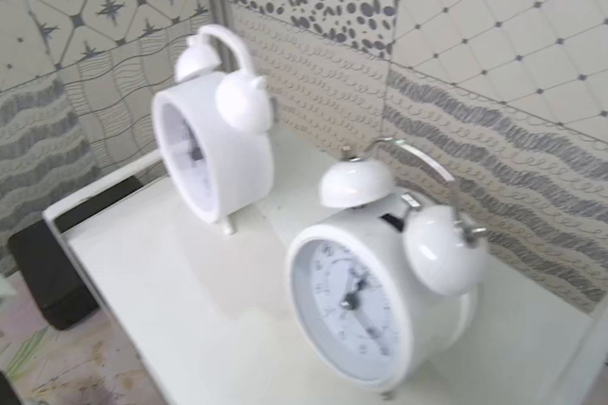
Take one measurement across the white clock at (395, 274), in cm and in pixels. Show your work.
Actual size ≈ 7.5 cm
Opposite edges: (328, 217), (463, 332)
Size in the image = sqrt((463 - 328)^2 + (332 - 217)^2) = 177 px
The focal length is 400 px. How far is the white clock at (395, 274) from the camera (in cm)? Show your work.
Distance from the camera = focal length * actual size / size in the image = 400 * 7.5 / 177 = 16.9 cm
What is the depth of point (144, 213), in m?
0.299
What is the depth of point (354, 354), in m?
0.197
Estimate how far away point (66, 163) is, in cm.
72.9
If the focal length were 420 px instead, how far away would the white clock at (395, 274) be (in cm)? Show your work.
Distance from the camera = focal length * actual size / size in the image = 420 * 7.5 / 177 = 17.8 cm
